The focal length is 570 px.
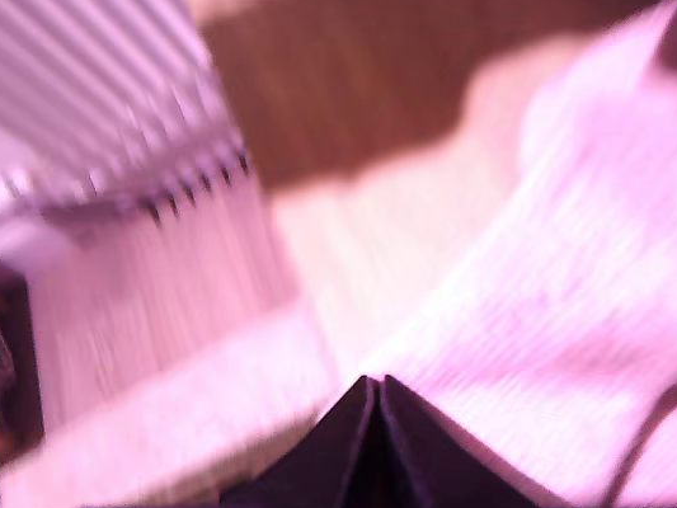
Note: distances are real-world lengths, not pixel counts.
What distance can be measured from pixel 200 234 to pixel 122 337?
26.1 cm

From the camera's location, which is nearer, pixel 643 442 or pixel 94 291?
pixel 643 442

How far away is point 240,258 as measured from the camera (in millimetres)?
1162

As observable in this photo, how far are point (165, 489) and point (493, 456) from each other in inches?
39.38

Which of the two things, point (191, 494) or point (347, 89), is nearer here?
point (347, 89)

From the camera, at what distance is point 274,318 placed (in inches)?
42.02

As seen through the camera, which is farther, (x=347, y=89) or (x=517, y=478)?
(x=347, y=89)

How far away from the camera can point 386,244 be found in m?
0.18

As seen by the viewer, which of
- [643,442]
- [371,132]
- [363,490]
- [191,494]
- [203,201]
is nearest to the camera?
[363,490]

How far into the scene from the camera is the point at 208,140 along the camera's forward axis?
120.0cm

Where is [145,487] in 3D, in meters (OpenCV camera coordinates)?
(-0.340, 0.412, 1.025)

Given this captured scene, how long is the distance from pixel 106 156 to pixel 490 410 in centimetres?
113.8

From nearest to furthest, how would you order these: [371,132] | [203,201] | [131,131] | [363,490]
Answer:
1. [363,490]
2. [371,132]
3. [131,131]
4. [203,201]

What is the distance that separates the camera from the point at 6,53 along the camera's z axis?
0.89 meters

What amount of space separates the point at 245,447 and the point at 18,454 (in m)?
0.52

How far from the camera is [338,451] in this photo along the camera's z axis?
0.09 meters

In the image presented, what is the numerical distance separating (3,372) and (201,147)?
2.072ft

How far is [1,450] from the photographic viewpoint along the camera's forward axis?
119.1cm

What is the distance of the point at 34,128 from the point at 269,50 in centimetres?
93.8

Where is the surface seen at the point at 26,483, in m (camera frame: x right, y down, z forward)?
(-0.602, 0.443, 1.130)

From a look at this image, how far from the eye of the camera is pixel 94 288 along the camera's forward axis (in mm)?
1281

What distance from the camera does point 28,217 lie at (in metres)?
1.24

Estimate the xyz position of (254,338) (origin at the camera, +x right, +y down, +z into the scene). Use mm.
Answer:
(-155, 157, 1067)
